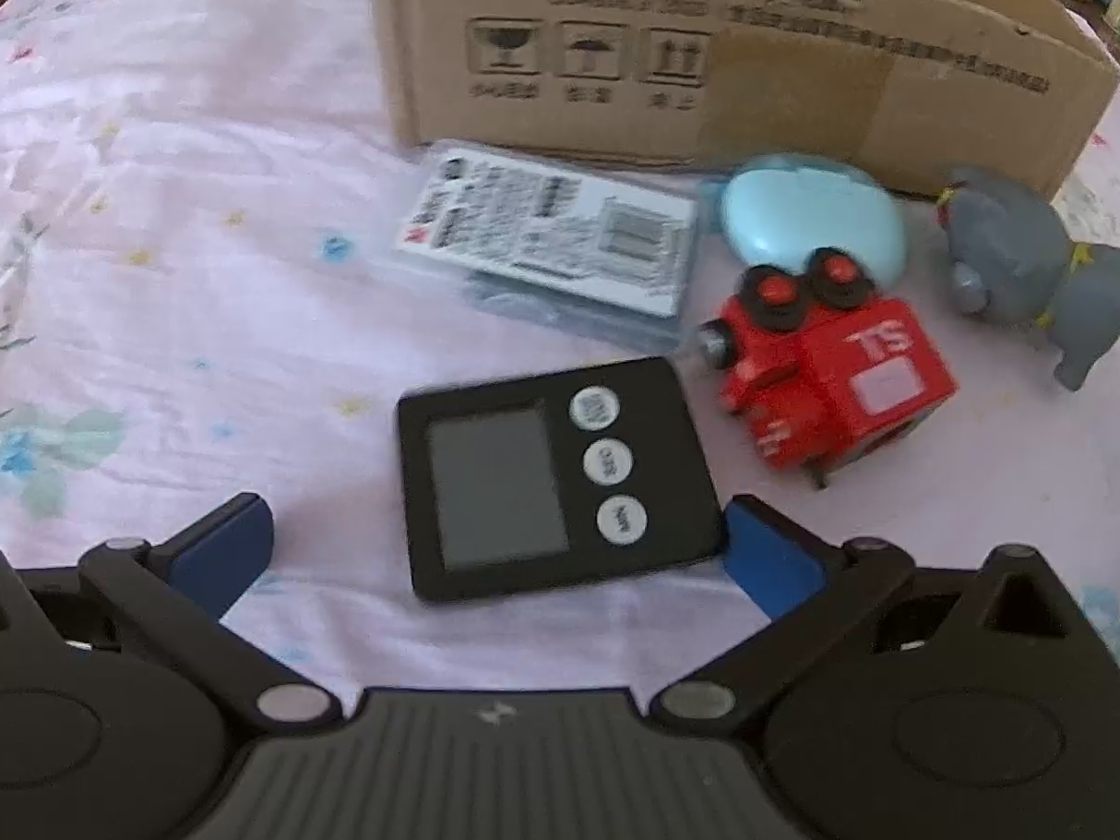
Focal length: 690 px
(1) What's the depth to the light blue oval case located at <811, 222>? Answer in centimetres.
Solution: 17.4cm.
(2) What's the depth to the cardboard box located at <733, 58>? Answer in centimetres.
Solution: 17.3cm.
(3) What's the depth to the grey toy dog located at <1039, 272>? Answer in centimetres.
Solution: 14.8cm.
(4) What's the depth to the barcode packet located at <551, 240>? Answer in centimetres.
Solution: 18.3cm.
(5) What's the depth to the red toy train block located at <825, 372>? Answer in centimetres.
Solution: 13.9cm.
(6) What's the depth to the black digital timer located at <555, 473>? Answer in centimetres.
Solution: 14.8cm.
